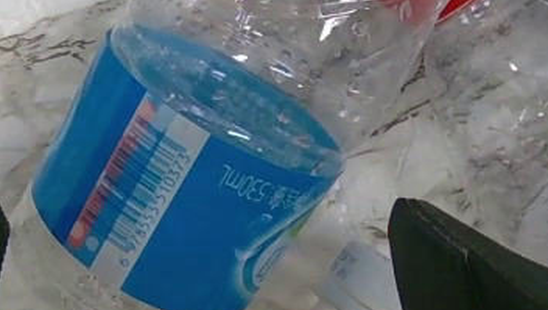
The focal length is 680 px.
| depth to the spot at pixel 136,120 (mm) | 125 |
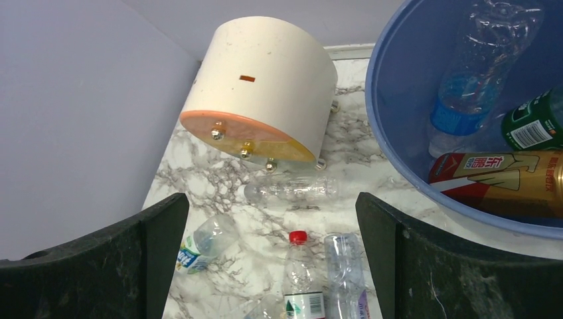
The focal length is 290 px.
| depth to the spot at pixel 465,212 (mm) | 184 |
